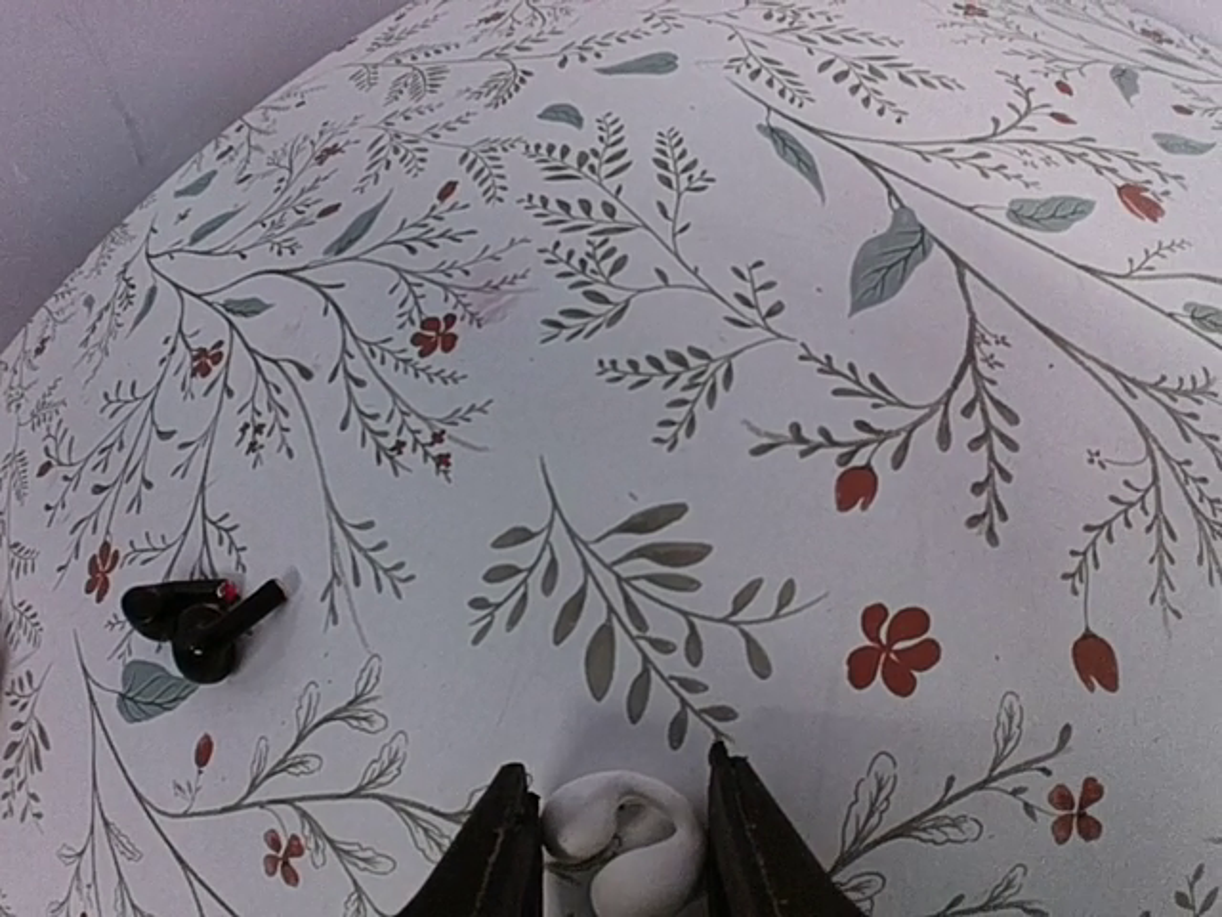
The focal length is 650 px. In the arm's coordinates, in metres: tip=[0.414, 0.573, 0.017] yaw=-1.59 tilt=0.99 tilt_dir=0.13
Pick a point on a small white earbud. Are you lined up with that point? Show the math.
Small white earbud: pixel (615, 841)
Spot straight below the gripper: (624, 788)
Offset right in the image ≈ -0.002 m
Offset up in the image ≈ -0.009 m
Image right, in the arm's axes = (cos(yaw), sin(yaw)) = (cos(-1.59), sin(-1.59)) = (-0.019, -1.000)
Image up, in the arm's axes = (-sin(yaw), cos(yaw)) = (1.000, -0.019)
Move = offset right * image right + offset up * image up = -0.002 * (-0.019, -1.000) + (-0.009) * (1.000, -0.019) = (-0.009, 0.002) m
Goal = tip + move = (0.414, 0.573) + (-0.009, 0.002) = (0.405, 0.575) m
Distance to move = sqrt((-0.009)^2 + 0.002^2) = 0.009 m
Lined up (within 0.02 m)? 0.009 < 0.02, so yes
